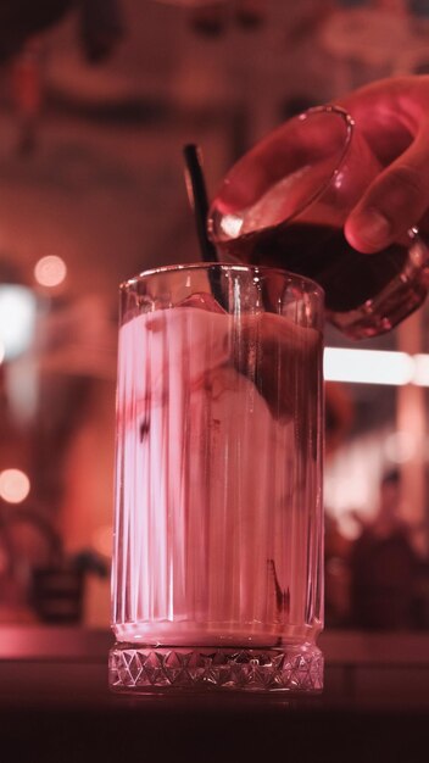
Prompt: between the black straw @ 201,215 and the glass rim @ 224,267 which is further from camera
Response: the black straw

Prompt: What's the camera's distance to the tall ribbed glass? Report lengths in centimetres.
Response: approximately 56.3 cm

Prompt: What's the distance from my viewpoint to the faceted glass base? Report lengths in centimetres.
Response: approximately 54.4 cm

Prompt: Find the distance between the spot at 278,233 and the camera. Report lengths in centimetres.
Response: approximately 61.8 cm

Prompt: How far is the spot at 293,290 from where the picture was taken? Report lengths in centimetres.
Response: approximately 58.1 cm

Prompt: Work out how far the faceted glass base @ 216,668 is from the glass rim @ 224,267. Report lengths in centimetres.
Response: approximately 13.5 cm

Prompt: Let me check the distance from the spot at 293,290 to the black straw @ 201,215. Report lengths in centimetres.
Response: approximately 9.6 cm

